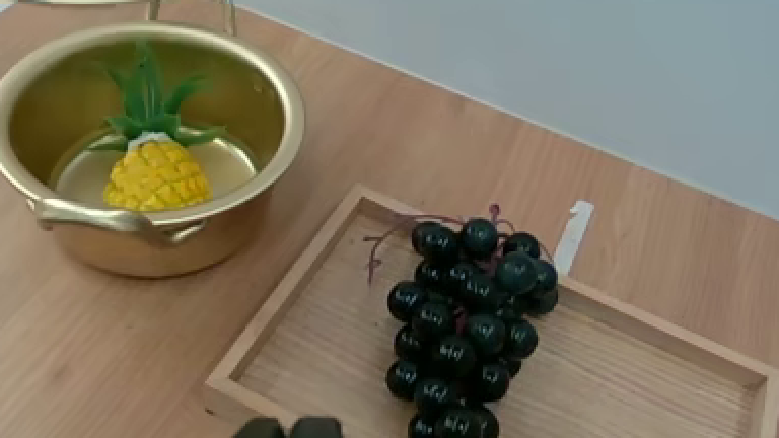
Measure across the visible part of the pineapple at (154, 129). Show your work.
Physical size ≈ 6.1 cm
Edge pixels: (108, 120), (207, 141)
Size in the image = √((207 - 108)² + (141 - 120)²) = 101 px
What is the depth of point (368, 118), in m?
0.551
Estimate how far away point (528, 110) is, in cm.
56.7
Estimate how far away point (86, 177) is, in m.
0.464
